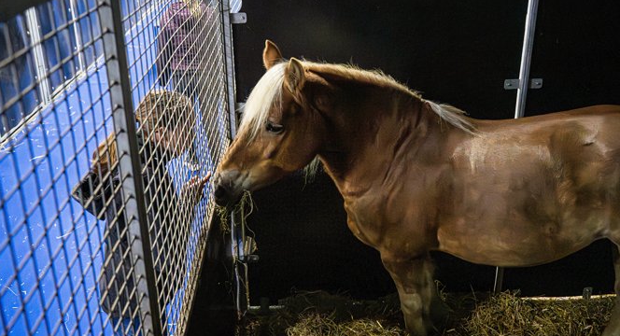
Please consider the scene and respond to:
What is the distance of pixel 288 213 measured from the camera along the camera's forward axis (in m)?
2.70

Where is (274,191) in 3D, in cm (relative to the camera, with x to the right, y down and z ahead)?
(-17, 11, 265)

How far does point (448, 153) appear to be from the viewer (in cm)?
205

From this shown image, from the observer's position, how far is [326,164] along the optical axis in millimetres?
2164

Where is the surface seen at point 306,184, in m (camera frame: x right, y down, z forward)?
(-0.02, 0.07, 2.64)

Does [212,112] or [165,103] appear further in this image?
[212,112]

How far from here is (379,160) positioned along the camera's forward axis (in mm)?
2101

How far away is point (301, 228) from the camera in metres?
2.73

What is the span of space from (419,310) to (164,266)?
125 centimetres

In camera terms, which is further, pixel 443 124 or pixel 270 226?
pixel 270 226

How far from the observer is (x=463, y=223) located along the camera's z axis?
2055mm

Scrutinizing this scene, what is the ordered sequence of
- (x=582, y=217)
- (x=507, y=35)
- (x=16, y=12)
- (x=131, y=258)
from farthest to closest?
1. (x=507, y=35)
2. (x=582, y=217)
3. (x=131, y=258)
4. (x=16, y=12)

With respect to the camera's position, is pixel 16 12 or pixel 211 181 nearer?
pixel 16 12

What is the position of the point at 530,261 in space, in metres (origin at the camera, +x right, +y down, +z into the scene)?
(0.79, 0.34, 2.08)

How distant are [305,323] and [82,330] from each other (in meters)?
1.06

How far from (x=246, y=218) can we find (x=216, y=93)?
2.25ft

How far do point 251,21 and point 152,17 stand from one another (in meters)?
1.03

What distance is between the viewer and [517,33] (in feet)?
7.92

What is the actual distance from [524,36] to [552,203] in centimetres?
81

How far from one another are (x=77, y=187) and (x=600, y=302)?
2.52 metres

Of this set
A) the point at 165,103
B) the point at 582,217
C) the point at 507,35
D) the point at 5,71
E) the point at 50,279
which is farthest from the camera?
the point at 5,71

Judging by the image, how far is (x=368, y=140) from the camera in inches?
82.3

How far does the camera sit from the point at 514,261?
6.85 ft
